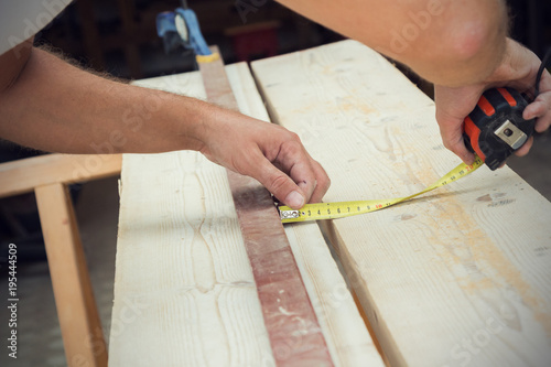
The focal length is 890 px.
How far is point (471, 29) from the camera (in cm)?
71.7
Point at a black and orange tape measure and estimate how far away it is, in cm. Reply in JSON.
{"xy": [497, 126], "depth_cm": 87.3}
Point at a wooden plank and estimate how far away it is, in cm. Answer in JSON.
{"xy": [211, 265], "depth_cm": 87.1}
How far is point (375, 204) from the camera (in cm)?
92.0
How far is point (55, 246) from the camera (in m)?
1.162
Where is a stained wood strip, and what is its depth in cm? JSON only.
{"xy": [270, 255], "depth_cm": 84.5}
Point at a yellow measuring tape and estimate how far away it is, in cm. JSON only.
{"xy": [367, 205], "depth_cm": 92.1}
